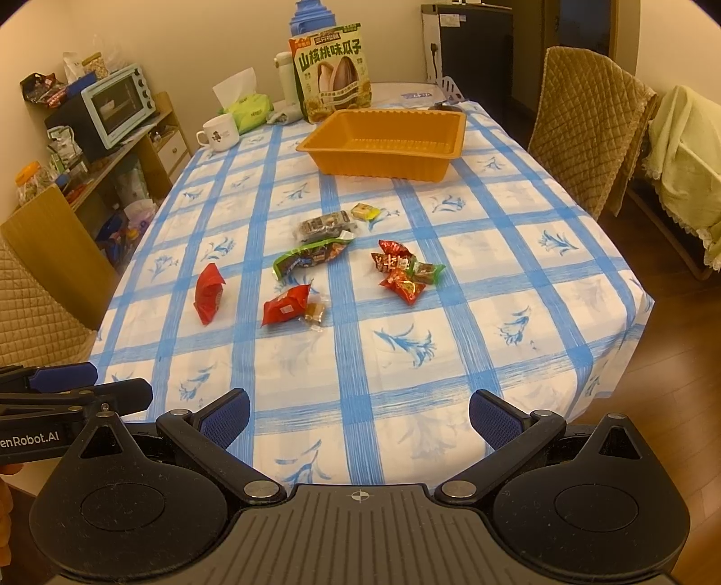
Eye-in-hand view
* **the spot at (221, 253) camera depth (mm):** 473
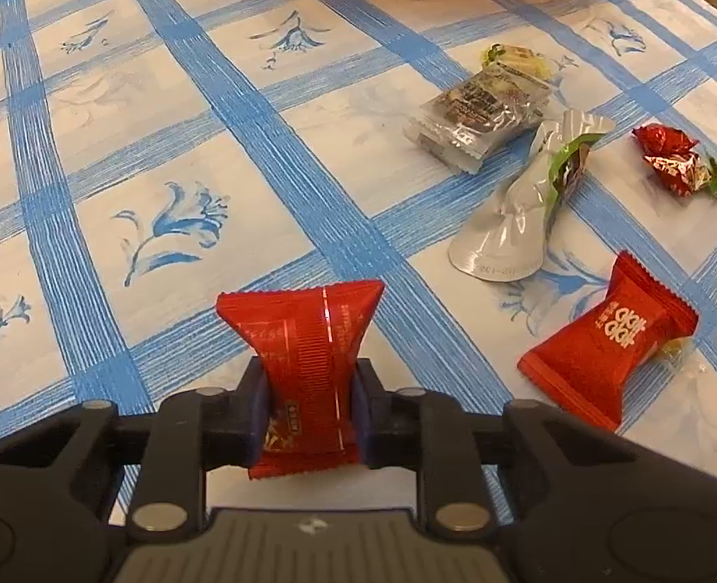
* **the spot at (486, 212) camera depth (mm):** 221
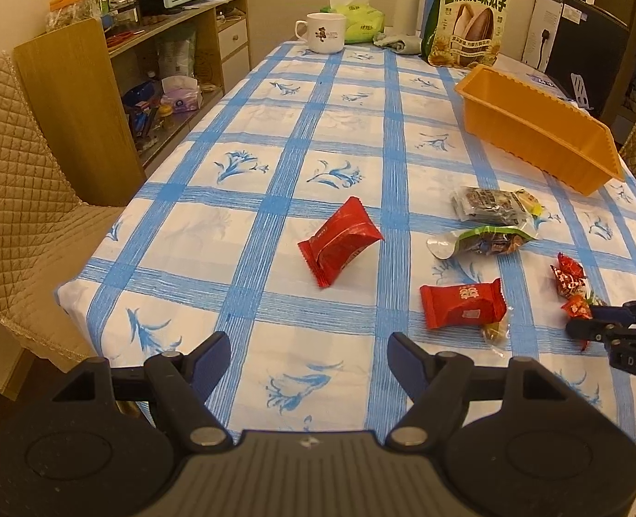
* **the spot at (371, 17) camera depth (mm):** 675
